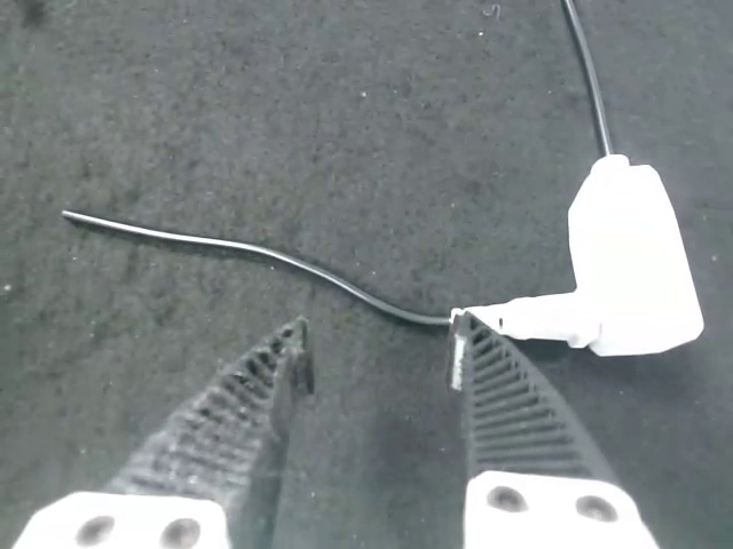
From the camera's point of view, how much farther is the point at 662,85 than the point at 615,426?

2.6 centimeters, approximately.

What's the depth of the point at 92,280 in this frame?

16.4 centimeters.

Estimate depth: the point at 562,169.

17.1 centimeters or so.

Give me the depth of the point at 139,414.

Around 15.4 centimeters.

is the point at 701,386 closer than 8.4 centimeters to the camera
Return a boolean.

False

